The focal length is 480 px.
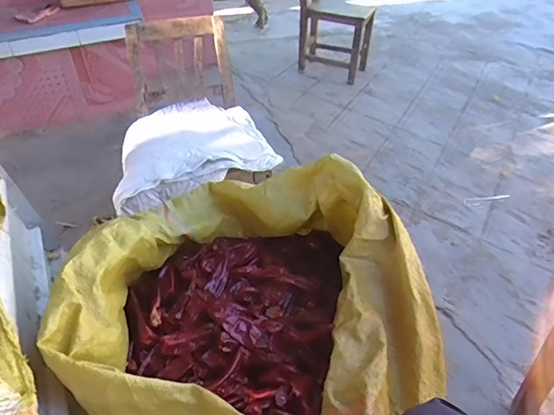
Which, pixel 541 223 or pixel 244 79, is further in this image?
pixel 244 79

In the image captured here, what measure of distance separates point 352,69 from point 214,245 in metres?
1.492

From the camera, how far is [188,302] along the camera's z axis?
83.3 centimetres

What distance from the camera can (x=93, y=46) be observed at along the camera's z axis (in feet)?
5.958

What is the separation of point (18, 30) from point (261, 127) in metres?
0.975

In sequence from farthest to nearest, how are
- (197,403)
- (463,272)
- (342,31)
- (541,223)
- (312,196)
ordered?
(342,31), (541,223), (463,272), (312,196), (197,403)

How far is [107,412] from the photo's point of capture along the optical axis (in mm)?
581

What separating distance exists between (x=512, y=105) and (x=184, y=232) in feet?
6.180

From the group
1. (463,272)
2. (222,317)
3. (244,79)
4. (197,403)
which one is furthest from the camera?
(244,79)

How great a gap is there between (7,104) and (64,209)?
1.993 ft

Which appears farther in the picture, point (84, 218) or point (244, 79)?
point (244, 79)

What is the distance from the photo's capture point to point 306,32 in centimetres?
208.1

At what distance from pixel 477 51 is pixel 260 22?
3.778ft

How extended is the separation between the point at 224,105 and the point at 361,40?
93.1cm

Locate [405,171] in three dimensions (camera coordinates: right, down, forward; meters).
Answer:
(0.460, -0.131, 1.715)

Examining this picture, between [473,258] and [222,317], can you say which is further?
[473,258]

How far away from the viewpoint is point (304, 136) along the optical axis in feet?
6.075

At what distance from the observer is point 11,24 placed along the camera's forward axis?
1792 millimetres

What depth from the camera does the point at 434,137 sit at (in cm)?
190.5

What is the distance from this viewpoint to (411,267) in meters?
0.782

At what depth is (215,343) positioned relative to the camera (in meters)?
0.786

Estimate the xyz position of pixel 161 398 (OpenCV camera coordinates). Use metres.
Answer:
(-0.142, 0.236, 0.586)

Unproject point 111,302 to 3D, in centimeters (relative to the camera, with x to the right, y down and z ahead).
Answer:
(-24.4, 13.9, 70.1)
